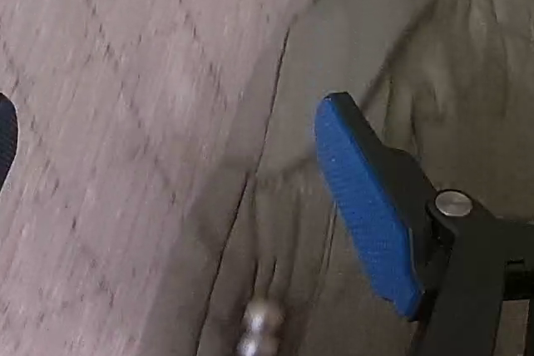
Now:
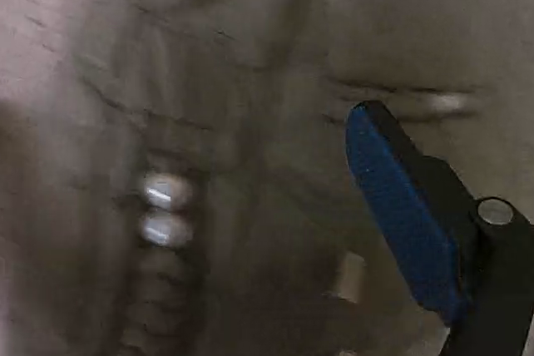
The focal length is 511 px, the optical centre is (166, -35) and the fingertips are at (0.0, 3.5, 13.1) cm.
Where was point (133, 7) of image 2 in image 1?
[245, 174]
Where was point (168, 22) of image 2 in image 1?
[275, 188]
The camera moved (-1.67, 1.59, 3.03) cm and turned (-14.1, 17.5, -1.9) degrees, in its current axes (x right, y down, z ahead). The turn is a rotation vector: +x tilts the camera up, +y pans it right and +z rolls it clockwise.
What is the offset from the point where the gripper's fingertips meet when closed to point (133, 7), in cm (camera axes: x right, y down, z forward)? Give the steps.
Same point in image 1: (245, 174)
Lens distortion: too large to triangulate
Estimated depth ≈ 13.9 cm
Right of the camera = (x - centre x) × depth / focal length = (133 - 166) × 13.9 / 511 = -0.9 cm
Down from the camera = (y - centre y) × depth / focal length = (7 - (-35)) × 13.9 / 511 = 1.1 cm
Offset = (right, down, depth) - fingertips = (-0.9, 1.1, 13.9) - (0.0, 3.5, 13.1) = (-0.9, -2.4, 0.8) cm
Between the fingers? no
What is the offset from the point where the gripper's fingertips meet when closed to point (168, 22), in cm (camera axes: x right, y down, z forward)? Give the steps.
Same point in image 1: (275, 188)
Lens distortion: too large to triangulate
Estimated depth ≈ 14.3 cm
Right of the camera = (x - centre x) × depth / focal length = (168 - 166) × 14.3 / 511 = 0.1 cm
Down from the camera = (y - centre y) × depth / focal length = (22 - (-35)) × 14.3 / 511 = 1.6 cm
Offset = (right, down, depth) - fingertips = (0.1, 1.6, 14.3) - (0.0, 3.5, 13.1) = (0.1, -1.9, 1.2) cm
Between the fingers? no
